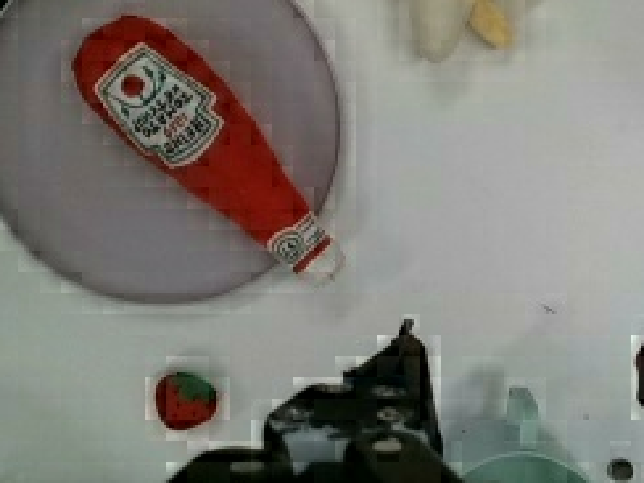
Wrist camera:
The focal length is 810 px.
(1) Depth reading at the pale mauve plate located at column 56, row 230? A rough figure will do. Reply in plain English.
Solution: 56 cm, roughly.
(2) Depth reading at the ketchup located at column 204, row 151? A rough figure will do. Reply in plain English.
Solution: 51 cm, roughly.
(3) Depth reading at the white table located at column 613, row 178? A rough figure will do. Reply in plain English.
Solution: 54 cm, roughly.
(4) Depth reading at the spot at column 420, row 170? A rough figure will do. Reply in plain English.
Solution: 55 cm, roughly.
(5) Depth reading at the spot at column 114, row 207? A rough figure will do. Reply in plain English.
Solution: 56 cm, roughly.
